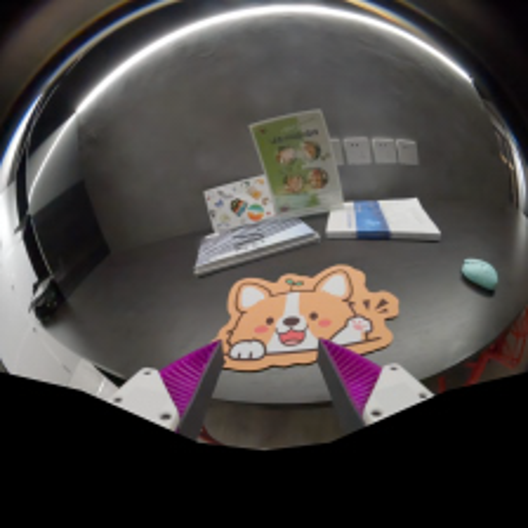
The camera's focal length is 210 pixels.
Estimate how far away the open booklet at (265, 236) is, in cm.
54.9
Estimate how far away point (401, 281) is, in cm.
29.2
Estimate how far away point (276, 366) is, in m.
0.227
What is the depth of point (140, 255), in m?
0.709
